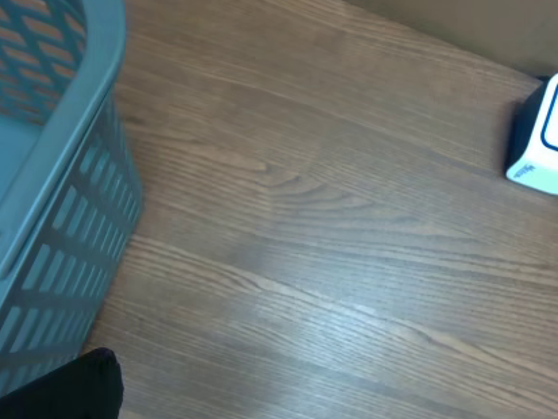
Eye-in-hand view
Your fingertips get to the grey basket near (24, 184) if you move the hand 14.2 cm left, 0.1 cm up and 11.0 cm forward.
